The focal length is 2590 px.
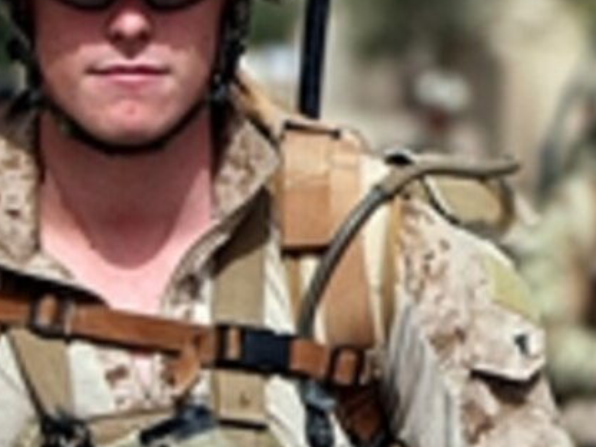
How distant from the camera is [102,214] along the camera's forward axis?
8.58ft

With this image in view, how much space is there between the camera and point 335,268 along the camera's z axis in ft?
8.38

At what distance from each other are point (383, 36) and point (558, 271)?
32.2m

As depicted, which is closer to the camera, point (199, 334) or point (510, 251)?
point (199, 334)

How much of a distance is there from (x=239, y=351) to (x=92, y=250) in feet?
0.67

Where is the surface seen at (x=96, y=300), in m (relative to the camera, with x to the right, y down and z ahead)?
(-0.19, 0.07, 2.53)

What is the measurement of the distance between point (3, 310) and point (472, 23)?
115 ft

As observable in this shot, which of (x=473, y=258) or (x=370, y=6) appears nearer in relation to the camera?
(x=473, y=258)

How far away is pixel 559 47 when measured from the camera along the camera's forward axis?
31.2 m

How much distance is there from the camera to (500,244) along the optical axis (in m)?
3.06

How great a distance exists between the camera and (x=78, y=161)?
2.62 meters

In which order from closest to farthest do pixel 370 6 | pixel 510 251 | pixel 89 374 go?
1. pixel 89 374
2. pixel 510 251
3. pixel 370 6

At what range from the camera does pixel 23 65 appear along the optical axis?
2614 millimetres

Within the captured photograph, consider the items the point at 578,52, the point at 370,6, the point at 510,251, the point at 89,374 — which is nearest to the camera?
the point at 89,374

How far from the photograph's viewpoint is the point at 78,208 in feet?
8.59

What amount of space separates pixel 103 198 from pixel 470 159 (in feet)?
1.28

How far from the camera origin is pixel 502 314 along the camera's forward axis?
255cm

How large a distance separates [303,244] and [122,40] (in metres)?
0.27

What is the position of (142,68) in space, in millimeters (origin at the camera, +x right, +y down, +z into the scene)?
(-149, -149, 2494)

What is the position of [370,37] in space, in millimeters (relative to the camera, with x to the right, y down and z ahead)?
(1068, -2744, 38302)

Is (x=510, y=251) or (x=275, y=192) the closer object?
(x=275, y=192)

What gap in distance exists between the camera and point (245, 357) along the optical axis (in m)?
2.50

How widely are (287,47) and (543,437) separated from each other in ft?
57.3
